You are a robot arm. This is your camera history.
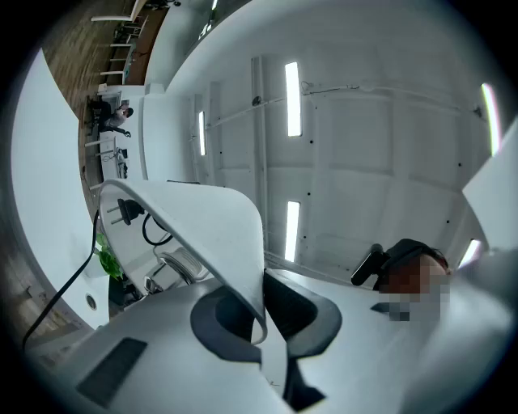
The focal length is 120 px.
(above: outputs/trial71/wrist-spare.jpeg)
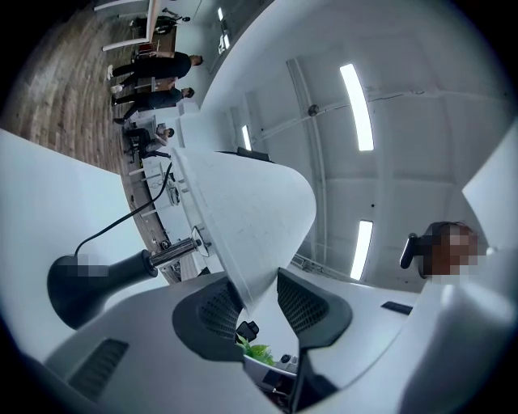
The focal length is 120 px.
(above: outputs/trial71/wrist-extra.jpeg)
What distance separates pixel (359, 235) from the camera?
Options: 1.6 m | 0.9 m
1.6 m
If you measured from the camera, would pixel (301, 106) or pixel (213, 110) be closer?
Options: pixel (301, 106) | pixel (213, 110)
pixel (301, 106)
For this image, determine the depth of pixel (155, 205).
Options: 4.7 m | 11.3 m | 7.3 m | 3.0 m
3.0 m
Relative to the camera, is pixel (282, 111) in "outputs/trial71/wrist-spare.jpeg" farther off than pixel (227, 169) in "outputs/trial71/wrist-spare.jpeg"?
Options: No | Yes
No
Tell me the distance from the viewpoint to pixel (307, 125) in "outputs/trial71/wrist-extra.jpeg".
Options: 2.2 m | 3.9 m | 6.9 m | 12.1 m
2.2 m
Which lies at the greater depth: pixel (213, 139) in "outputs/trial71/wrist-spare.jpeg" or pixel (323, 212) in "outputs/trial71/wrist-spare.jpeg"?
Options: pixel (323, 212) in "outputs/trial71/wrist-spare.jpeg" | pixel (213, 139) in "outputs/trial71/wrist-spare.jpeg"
pixel (213, 139) in "outputs/trial71/wrist-spare.jpeg"
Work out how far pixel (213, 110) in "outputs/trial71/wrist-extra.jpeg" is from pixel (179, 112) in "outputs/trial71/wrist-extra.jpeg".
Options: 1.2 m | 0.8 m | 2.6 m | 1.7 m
1.2 m
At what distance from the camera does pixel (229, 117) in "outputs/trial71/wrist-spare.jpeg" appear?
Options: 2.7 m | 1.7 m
2.7 m
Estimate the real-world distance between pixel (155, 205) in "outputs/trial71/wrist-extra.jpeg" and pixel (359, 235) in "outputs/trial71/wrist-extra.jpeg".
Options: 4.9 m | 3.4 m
4.9 m
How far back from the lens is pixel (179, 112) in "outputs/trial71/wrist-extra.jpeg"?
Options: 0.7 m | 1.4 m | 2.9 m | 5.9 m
2.9 m
